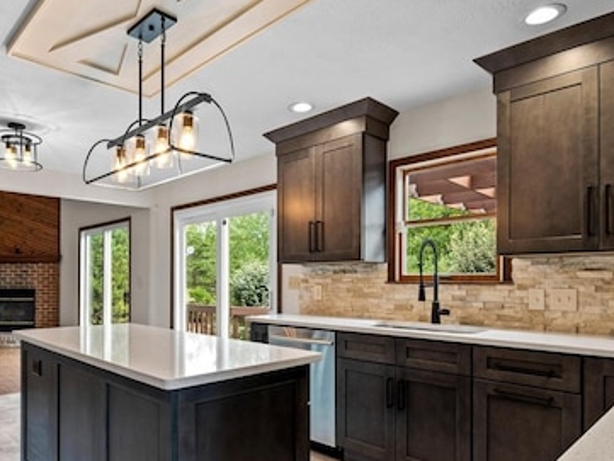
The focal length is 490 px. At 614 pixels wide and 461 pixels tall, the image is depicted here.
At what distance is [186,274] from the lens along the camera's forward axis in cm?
599

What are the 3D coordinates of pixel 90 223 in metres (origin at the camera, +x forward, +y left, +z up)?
(8.42, 3.85, 0.12)

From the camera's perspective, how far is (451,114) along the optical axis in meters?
3.67

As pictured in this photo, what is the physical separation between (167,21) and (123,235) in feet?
18.5

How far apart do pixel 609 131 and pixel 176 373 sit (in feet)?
7.82

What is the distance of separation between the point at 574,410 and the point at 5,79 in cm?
362

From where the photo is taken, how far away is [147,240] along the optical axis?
258 inches

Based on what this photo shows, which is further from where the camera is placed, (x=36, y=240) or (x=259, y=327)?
(x=36, y=240)

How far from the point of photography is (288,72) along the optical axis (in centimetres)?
314

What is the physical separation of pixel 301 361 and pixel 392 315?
6.62 ft

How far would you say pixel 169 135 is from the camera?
7.00ft

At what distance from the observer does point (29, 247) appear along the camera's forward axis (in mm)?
8912

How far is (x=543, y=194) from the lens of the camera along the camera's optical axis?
286cm

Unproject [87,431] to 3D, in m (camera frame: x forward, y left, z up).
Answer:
(1.95, 0.94, -0.86)

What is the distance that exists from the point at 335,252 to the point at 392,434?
4.53 ft

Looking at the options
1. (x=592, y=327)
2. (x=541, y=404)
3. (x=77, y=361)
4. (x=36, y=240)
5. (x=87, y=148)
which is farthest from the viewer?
(x=36, y=240)

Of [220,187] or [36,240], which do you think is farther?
[36,240]

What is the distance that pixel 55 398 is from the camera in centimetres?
222

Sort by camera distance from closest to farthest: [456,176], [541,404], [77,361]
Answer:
[77,361] < [541,404] < [456,176]

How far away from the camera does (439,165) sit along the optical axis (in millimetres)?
3770

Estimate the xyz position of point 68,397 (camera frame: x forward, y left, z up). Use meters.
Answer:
(2.10, 1.10, -0.77)

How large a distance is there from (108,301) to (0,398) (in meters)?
3.28

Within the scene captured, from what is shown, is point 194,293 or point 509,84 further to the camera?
point 194,293
